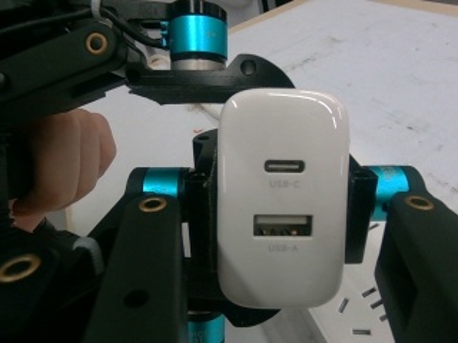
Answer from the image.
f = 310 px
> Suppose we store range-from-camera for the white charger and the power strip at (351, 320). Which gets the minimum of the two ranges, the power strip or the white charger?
the white charger
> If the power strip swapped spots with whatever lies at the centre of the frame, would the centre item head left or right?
right
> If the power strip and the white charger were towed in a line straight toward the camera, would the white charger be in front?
yes
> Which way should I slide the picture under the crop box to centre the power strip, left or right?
left
